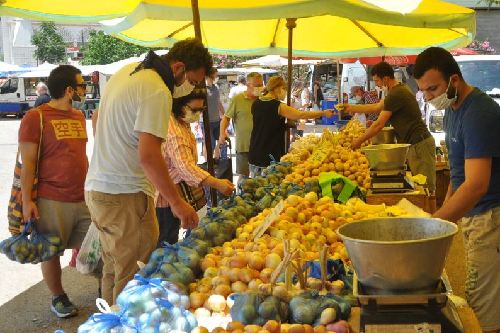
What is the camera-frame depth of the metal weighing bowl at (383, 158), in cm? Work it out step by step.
Edges: (361, 149), (410, 146)
Real size across the line of sight ≈ 36.7 cm
Size in pixels = √((410 - 361)² + (149 - 146)²) = 49 px
Focal length ≈ 550 px
Distance = focal length · real size / size in pixels = 550 · 36.7 / 49 = 411.9 cm
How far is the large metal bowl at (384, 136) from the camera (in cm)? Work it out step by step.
Edges: (370, 139), (395, 139)
Real size across the line of sight ≈ 31.1 cm
Size in pixels = 395 - 370 = 25 px
Distance = focal length · real size / size in pixels = 550 · 31.1 / 25 = 684.2 cm
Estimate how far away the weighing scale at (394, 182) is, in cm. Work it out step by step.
Edges: (370, 183), (412, 182)
Real size across the line of sight ≈ 32.5 cm
Size in pixels = √((412 - 370)² + (183 - 182)²) = 42 px
Distance = focal length · real size / size in pixels = 550 · 32.5 / 42 = 425.6 cm
